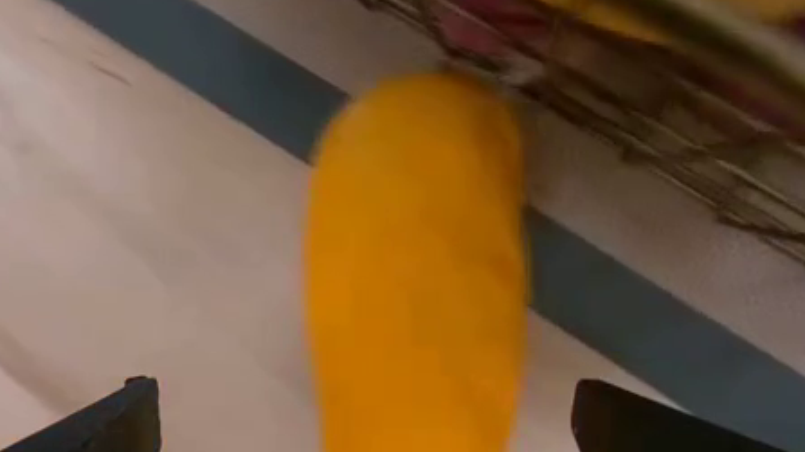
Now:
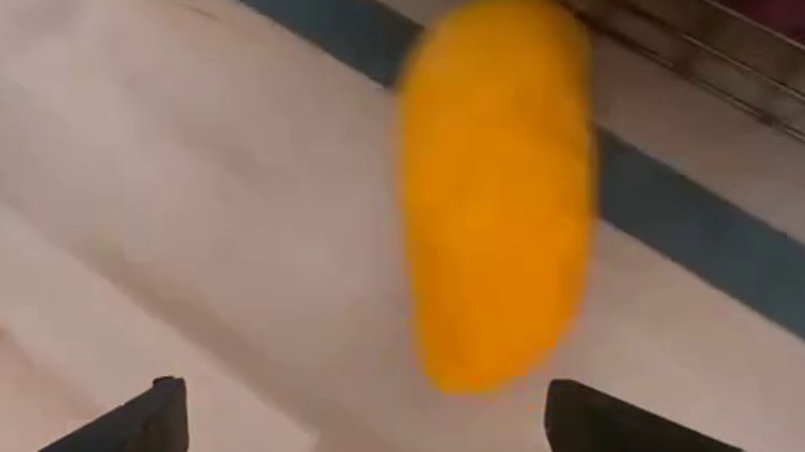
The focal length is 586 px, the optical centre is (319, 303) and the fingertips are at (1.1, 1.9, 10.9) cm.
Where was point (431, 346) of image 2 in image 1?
out of view
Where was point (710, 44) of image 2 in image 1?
[669, 126]
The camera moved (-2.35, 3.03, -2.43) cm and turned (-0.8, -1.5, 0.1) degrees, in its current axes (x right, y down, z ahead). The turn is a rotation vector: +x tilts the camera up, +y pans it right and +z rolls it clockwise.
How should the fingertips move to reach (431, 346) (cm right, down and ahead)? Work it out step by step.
Match in image 1: out of view, so can't triangulate
Depth ≈ 16.9 cm
Right of the camera = (x - centre x) × depth / focal length = (431 - 319) × 16.9 / 586 = 3.2 cm
Down from the camera = (y - centre y) × depth / focal length = (346 - 303) × 16.9 / 586 = 1.2 cm
Offset = (right, down, depth) - fingertips = (3.2, 1.2, 16.9) - (1.1, 1.9, 10.9) = (2.1, -0.7, 6.0) cm
Would closing now pinch that exact spot? no
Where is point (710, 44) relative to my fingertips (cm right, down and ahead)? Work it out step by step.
Match in image 1: (669, 126)
Lens distortion: small
Corrected for the turn = (669, 126) rotated by (0.8, 1.5, -0.1) degrees = (691, 113)
Parallax in y = 113 - 44 = 69 px
Pixels from centre = 113 - 303 = -190 px
Depth = (focal length × move down - pixels from centre × move ahead) / parallax = (586 × 3.03 - (-190) × (-2.43)) / 69 = (1775.58 - 461.7) / 69 = 1313.88 / 69 = 19.0 cm
Right of the camera ≈ 12.8 cm
Down from the camera ≈ -8.6 cm
Offset = (right, down, depth) - fingertips = (12.8, -8.6, 19.0) - (1.1, 1.9, 10.9) = (11.7, -10.5, 8.1) cm
Would closing now pinch that exact spot? no
